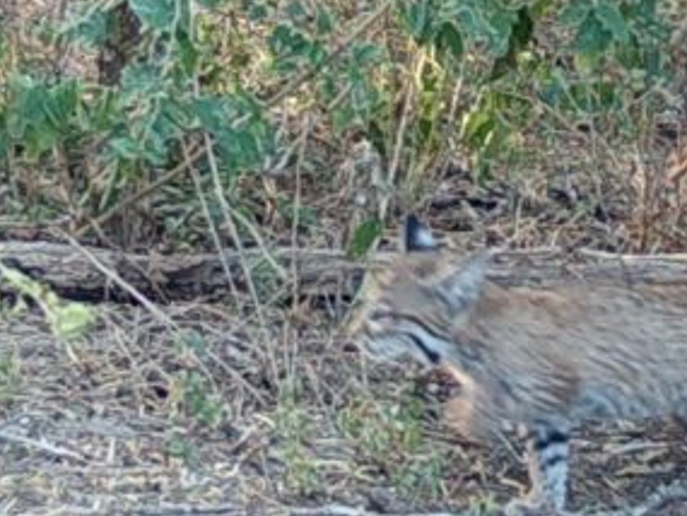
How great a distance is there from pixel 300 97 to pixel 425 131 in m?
0.46

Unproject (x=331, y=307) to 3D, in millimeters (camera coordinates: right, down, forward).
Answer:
(-34, 138, 7845)

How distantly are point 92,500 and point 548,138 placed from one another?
2.54 m

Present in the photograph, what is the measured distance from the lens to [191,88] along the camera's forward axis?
287 inches

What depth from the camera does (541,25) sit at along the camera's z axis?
855cm

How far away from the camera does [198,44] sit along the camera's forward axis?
7.50 metres

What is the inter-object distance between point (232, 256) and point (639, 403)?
1.40 m

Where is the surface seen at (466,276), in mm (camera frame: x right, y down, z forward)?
(316, 46, 7199)

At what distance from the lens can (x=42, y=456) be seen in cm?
712

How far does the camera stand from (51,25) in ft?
26.1

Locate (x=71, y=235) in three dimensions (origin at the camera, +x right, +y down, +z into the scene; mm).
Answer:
(-777, -65, 7983)

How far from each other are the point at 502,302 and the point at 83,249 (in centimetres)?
110

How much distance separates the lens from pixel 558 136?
891 cm

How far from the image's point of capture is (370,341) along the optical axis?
7.26 m

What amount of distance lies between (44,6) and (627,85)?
1.74m

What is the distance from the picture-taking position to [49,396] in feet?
24.5

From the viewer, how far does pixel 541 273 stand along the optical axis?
314 inches

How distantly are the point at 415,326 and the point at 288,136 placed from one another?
130 centimetres
